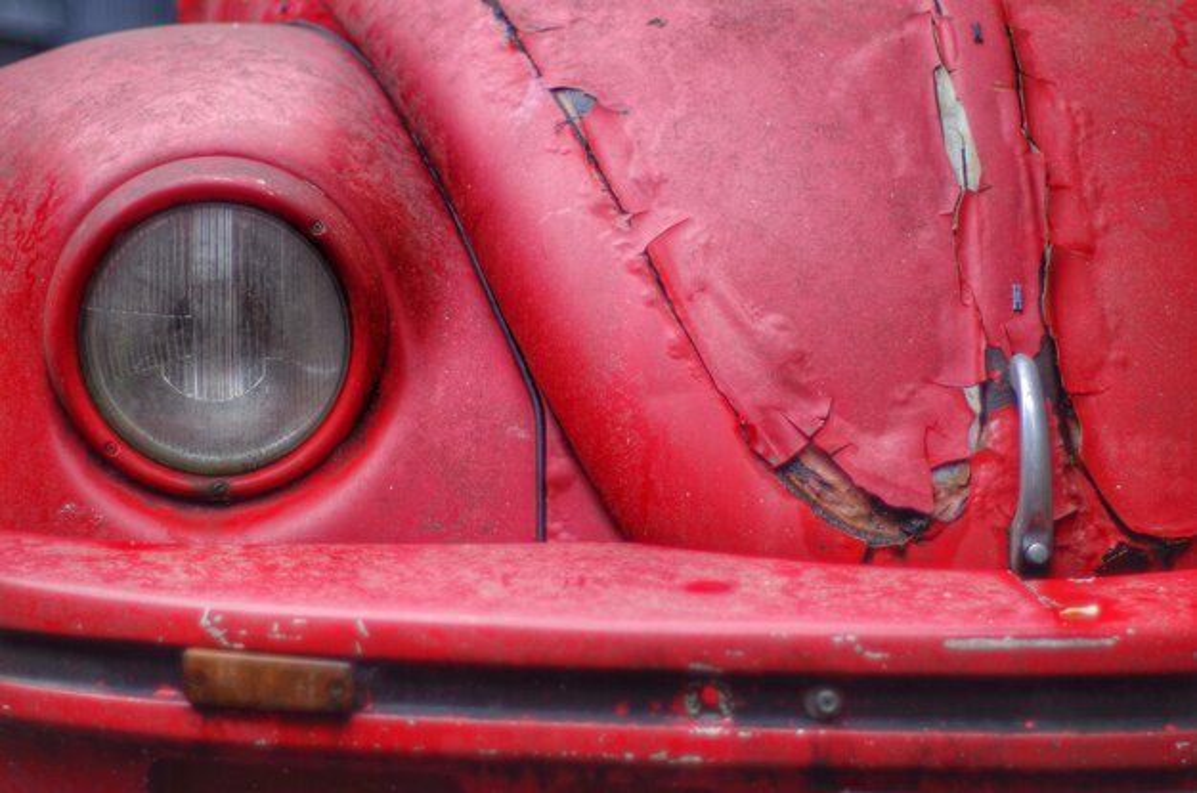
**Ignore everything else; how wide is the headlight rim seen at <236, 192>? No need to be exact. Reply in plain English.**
Probably around 8 inches.

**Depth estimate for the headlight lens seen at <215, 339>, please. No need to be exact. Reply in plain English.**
About 46 inches.

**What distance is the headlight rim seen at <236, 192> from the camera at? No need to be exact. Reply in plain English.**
Maybe 46 inches.

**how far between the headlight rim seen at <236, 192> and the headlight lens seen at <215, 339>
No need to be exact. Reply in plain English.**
Estimated: 4 inches.

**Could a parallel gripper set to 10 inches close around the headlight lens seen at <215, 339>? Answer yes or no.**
Yes.

